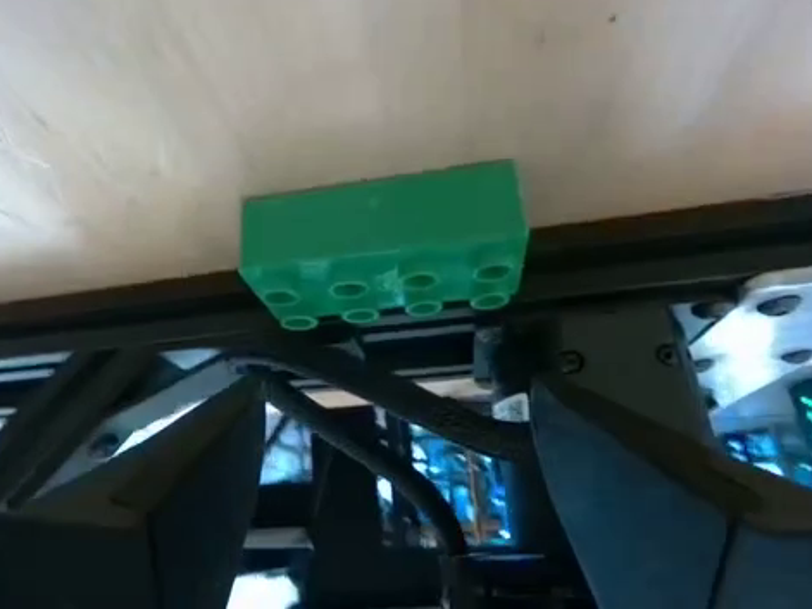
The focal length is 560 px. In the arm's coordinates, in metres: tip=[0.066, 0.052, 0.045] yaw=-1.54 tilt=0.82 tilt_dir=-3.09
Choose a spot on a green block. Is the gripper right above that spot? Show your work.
Green block: pixel (402, 240)
Going straight down, the gripper lands at: (388, 259)
Error right in the image ≈ 0.003 m
Error up in the image ≈ 0.004 m
Image right, in the arm's axes = (cos(yaw), sin(yaw)) = (cos(-1.54), sin(-1.54)) = (0.031, -1.000)
Image up, in the arm's axes = (-sin(yaw), cos(yaw)) = (1.000, 0.031)
Move = error right × image right + error up × image up = 0.003 × (0.031, -1.000) + 0.004 × (1.000, 0.031) = (0.004, -0.003) m
Target = tip + move = (0.066, 0.052) + (0.004, -0.003) = (0.070, 0.049) m
Distance to move = √(0.004² + (-0.003)²) = 0.005 m
Lined up (within 0.02 m)? 0.005 < 0.02, so yes
